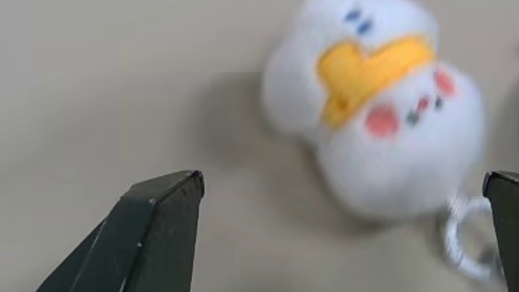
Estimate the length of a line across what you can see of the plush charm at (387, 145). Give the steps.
Physical span ≈ 4.9 cm
Edge pixels: (334, 193), (466, 76)
Span in pixels = sqrt((466 - 334)^2 + (193 - 76)^2) = 176 px
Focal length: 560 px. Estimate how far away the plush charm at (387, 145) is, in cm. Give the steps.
Distance from the camera = focal length * physical span / span in pixels = 560 * 4.9 / 176 = 15.6 cm
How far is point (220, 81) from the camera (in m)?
0.18
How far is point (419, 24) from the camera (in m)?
0.15
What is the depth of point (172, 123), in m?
0.17
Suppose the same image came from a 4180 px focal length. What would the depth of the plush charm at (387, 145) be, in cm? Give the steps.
Distance from the camera = focal length * physical span / span in pixels = 4180 * 4.9 / 176 = 116.4 cm
